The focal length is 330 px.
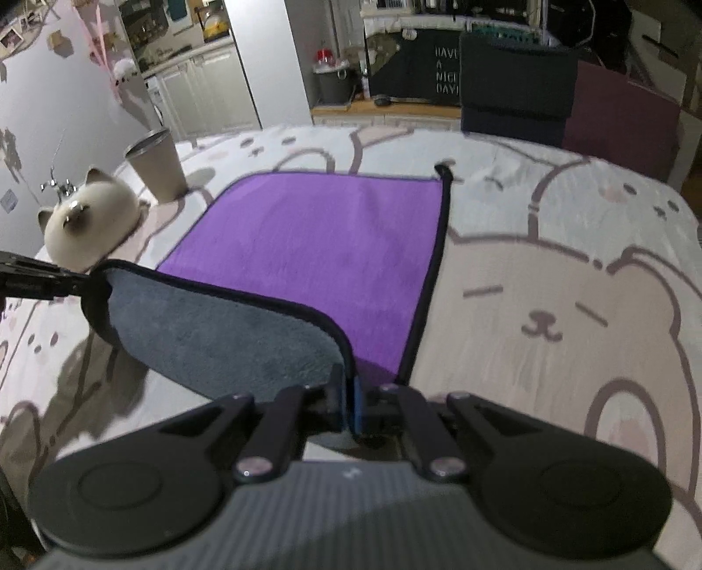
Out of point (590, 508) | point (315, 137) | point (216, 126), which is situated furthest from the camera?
point (216, 126)

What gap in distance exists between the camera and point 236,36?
1529mm

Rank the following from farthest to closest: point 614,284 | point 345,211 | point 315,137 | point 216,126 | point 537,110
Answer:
point 216,126 → point 537,110 → point 315,137 → point 345,211 → point 614,284

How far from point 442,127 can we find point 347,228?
5.828 feet

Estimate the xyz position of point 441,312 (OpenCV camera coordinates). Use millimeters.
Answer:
(70, 12, 248)

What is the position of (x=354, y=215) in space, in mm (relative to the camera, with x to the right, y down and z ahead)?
(2, -85, 329)

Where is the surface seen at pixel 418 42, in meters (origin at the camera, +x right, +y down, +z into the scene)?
(0.378, -1.455, 1.408)

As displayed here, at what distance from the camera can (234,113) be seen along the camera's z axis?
2.105 meters

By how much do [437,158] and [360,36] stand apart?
2.156m

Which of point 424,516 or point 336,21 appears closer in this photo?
point 424,516

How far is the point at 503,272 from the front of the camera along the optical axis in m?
0.262

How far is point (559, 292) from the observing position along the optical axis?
9.45 inches

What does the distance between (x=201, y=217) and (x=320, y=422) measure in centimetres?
36.7

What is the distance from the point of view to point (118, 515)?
0.113 feet

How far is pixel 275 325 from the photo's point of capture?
6.55 inches

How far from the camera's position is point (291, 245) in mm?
314

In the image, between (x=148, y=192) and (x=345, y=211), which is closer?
(x=345, y=211)

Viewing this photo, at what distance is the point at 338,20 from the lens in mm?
1670

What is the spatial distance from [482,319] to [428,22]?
6.180 feet

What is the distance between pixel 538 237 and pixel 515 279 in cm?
6.6

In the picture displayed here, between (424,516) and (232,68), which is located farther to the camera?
(232,68)

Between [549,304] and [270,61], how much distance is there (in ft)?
7.269

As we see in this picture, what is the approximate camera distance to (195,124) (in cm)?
226.7
